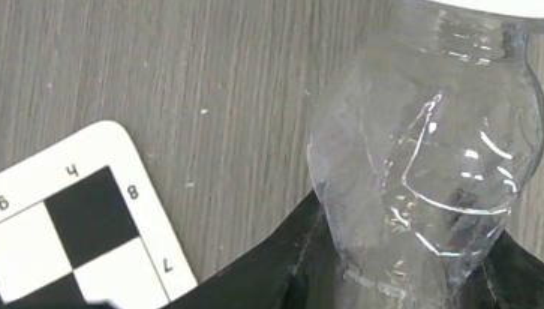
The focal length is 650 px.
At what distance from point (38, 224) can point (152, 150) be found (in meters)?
0.06

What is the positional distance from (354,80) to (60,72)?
254 mm

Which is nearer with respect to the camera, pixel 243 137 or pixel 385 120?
pixel 385 120

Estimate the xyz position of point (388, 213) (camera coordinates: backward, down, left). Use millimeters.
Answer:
(-99, 9, -18)

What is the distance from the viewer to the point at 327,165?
11.0 centimetres

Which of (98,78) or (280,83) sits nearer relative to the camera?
(280,83)

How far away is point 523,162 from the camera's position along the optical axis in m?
0.10

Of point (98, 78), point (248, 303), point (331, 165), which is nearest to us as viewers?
point (248, 303)

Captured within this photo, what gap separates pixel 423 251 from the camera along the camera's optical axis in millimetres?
95

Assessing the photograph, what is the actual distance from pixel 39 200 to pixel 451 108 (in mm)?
273

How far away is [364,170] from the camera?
0.337 feet

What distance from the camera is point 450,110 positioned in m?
0.10

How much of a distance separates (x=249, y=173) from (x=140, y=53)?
79 millimetres

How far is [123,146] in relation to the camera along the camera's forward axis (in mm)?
324

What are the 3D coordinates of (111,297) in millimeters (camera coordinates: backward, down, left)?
(-324, 66, 72)

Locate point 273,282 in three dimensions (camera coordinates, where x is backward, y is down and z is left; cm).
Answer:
(-9.1, 1.7, -0.1)

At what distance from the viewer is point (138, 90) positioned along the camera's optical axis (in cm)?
32.5

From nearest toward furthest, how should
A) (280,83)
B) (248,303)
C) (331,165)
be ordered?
(248,303) → (331,165) → (280,83)

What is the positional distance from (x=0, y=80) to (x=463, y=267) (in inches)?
11.76

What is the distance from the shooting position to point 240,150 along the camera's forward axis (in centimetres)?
31.1

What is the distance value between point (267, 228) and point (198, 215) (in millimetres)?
33

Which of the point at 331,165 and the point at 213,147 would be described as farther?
the point at 213,147

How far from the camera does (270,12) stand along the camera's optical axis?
0.31 m
